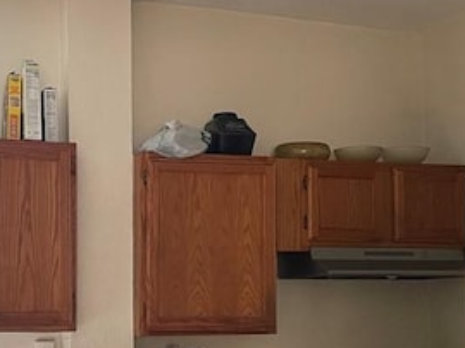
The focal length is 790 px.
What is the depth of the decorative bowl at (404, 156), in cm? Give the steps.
Edges: (383, 155), (429, 154)
Physical size ≈ 19.4 cm
Size in pixels = sqrt((429 - 383)^2 + (155 - 154)^2) = 46 px
Distance = focal length * physical size / size in pixels = 790 * 19.4 / 46 = 333.2 cm
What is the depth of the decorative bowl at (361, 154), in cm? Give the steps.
Edges: (333, 153), (384, 153)
Physical size ≈ 21.0 cm
Size in pixels = 384 - 333 = 51 px
Distance = focal length * physical size / size in pixels = 790 * 21.0 / 51 = 325.3 cm
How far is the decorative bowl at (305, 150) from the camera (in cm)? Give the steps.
Edges: (273, 148), (332, 151)
Physical size ≈ 24.3 cm
Size in pixels = sqrt((332 - 273)^2 + (151 - 148)^2) = 59 px
Distance = focal length * physical size / size in pixels = 790 * 24.3 / 59 = 325.4 cm
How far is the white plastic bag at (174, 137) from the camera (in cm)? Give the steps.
Edges: (148, 137), (205, 152)
Physical size ≈ 22.9 cm
Size in pixels = sqrt((205 - 148)^2 + (152 - 137)^2) = 59 px
Distance = focal length * physical size / size in pixels = 790 * 22.9 / 59 = 306.6 cm
